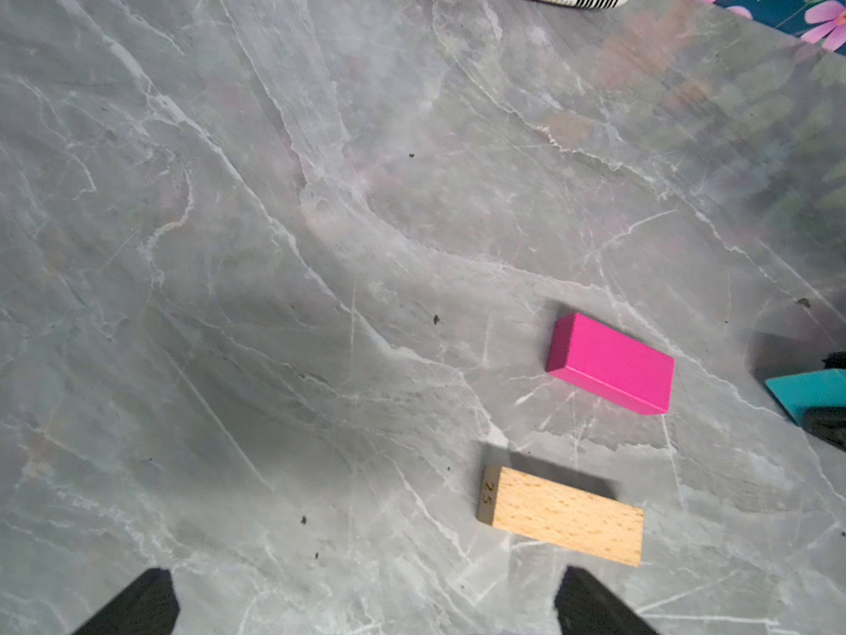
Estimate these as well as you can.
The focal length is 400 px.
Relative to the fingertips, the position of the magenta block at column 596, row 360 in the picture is higher.
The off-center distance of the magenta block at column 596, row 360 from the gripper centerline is 11 centimeters right.
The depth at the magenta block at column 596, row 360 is 20 centimeters.
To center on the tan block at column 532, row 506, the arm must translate right.
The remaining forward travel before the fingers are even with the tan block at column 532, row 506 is 7 centimeters.
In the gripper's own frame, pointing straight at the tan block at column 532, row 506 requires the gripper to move down.
